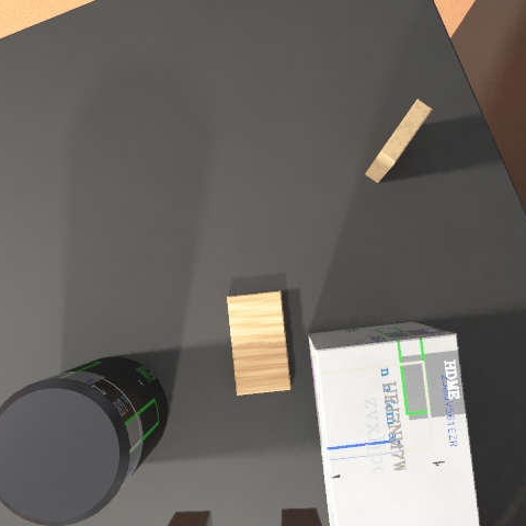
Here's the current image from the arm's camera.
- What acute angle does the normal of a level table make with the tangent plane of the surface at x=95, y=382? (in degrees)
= 1
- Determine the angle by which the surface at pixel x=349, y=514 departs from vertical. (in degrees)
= 90
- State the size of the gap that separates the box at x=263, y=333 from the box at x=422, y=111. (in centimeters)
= 9.9
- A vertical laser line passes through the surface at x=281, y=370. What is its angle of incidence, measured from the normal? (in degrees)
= 0
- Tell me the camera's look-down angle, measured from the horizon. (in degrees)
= 87
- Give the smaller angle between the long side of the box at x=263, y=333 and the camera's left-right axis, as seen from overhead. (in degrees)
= 84
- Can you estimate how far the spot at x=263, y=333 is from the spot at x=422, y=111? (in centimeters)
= 17.5
